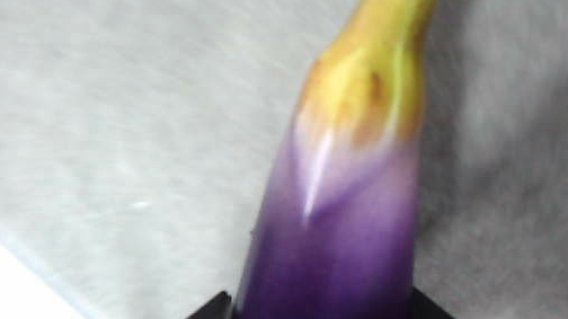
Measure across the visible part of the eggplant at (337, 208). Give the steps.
Physical span: about 2.9 cm
Endpoints: (263, 203), (416, 215)
Apparent span = sqrt((416 - 263)^2 + (215 - 203)^2) = 153 px
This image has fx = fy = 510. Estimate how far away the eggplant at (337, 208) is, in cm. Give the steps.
Distance = focal length * physical span / apparent span = 510 * 2.9 / 153 = 9.7 cm
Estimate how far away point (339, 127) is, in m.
0.09
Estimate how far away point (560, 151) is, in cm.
10.8
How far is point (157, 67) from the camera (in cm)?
13.1
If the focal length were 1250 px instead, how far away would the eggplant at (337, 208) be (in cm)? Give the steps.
Distance = focal length * physical span / apparent span = 1250 * 2.9 / 153 = 23.7 cm
